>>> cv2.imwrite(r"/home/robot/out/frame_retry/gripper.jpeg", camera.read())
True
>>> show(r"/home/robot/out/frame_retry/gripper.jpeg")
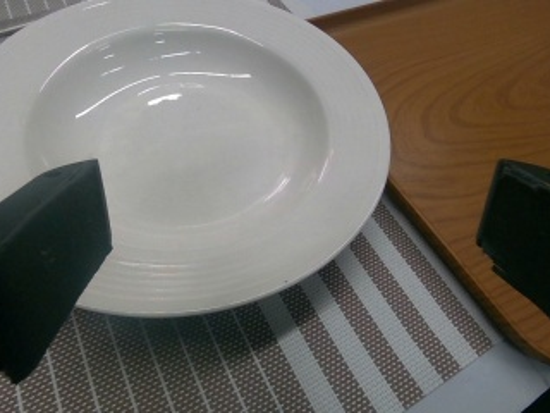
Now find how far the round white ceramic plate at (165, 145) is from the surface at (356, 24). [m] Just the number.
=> 0.190
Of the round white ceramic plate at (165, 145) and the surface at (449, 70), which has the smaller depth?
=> round white ceramic plate at (165, 145)
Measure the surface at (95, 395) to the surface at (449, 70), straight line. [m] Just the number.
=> 0.299
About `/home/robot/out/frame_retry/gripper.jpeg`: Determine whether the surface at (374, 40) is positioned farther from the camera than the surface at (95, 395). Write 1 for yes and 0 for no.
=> 1
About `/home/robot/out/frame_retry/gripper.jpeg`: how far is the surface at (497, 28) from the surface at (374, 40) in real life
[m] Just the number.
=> 0.117
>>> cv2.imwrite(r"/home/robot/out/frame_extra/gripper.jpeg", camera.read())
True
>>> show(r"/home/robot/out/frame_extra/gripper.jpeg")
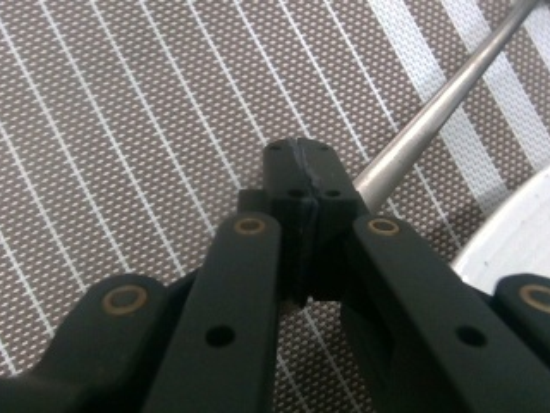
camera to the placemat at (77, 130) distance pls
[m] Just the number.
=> 0.101
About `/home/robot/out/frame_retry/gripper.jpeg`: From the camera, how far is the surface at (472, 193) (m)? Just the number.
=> 0.219
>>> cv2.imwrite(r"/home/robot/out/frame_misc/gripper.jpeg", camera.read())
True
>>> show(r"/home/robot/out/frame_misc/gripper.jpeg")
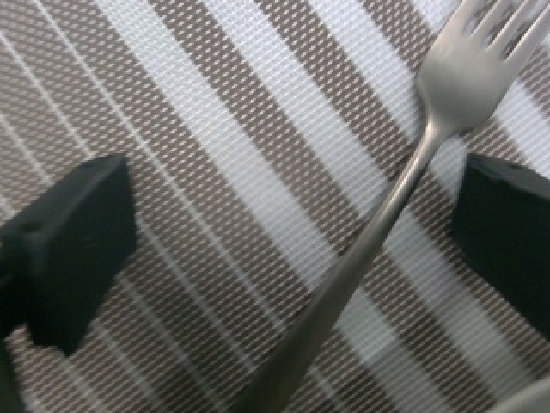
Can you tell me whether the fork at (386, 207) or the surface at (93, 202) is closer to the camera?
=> surface at (93, 202)
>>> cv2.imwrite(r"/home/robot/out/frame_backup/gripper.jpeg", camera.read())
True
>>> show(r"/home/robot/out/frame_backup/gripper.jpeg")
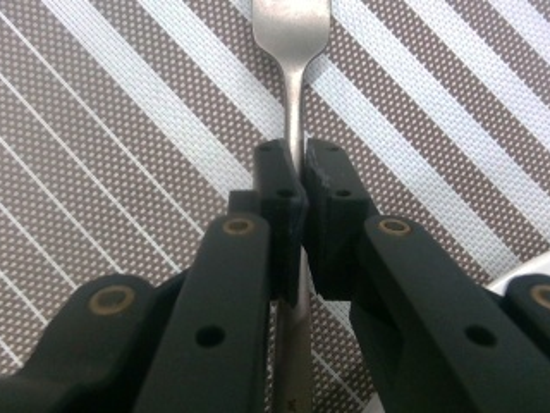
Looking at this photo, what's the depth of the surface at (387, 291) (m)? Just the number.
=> 0.066
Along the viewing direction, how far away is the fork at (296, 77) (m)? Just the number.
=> 0.111
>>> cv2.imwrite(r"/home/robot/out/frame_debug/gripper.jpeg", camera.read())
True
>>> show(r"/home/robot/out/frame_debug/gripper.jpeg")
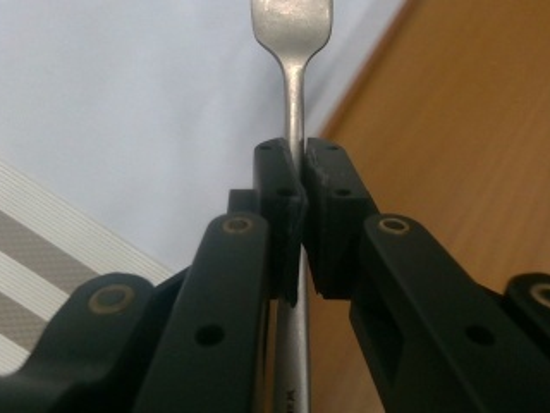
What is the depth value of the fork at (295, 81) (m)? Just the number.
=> 0.111
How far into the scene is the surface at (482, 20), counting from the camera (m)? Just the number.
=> 0.156
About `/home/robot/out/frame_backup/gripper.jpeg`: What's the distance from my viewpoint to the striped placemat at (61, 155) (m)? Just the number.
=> 0.111
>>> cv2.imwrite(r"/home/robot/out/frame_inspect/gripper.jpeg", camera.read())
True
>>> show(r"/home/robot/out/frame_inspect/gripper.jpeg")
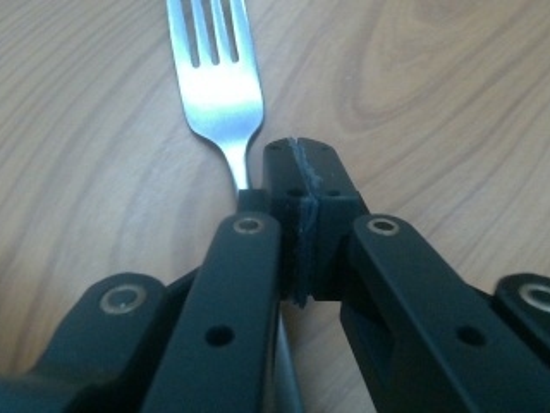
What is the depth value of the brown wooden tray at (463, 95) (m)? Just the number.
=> 0.125
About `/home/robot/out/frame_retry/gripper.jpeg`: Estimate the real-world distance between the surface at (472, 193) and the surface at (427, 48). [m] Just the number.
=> 0.135
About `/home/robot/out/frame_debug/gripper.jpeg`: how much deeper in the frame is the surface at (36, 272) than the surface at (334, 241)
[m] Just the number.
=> 0.045
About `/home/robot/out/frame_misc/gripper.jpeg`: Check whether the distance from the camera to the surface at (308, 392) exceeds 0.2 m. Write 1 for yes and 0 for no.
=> 0
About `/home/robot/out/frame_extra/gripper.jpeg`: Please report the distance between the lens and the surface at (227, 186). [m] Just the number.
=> 0.105
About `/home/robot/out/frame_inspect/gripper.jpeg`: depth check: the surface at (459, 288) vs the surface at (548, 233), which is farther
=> surface at (548, 233)
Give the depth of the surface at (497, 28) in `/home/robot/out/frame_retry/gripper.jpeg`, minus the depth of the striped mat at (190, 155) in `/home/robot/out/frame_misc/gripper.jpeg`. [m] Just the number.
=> 0.219
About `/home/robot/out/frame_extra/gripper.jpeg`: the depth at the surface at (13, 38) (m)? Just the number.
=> 0.101
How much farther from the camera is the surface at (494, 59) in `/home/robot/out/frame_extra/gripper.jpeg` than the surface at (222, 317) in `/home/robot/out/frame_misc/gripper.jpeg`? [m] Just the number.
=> 0.022
